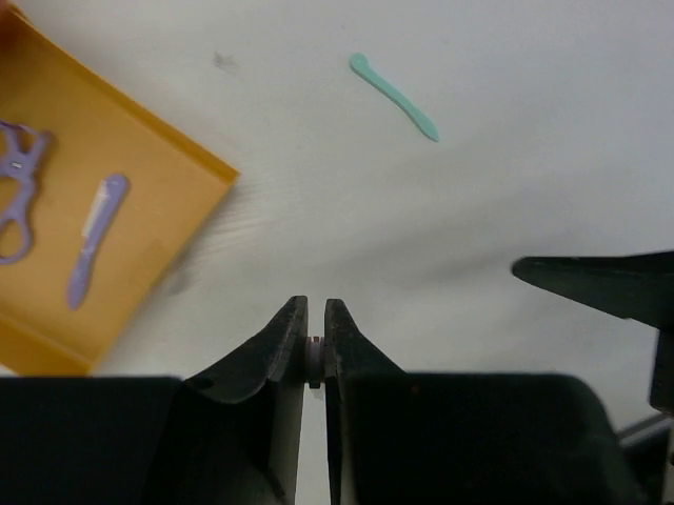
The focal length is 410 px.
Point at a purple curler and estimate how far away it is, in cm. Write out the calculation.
Location: (19, 163)
Edge pixels: (25, 126), (25, 254)
Apparent size = 254 - 126 = 128 px
True size ≈ 9.0 cm
Distance = focal length · true size / apparent size = 410 · 9.0 / 128 = 28.8 cm
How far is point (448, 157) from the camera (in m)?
0.38
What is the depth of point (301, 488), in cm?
35.2
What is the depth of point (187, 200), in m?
0.32
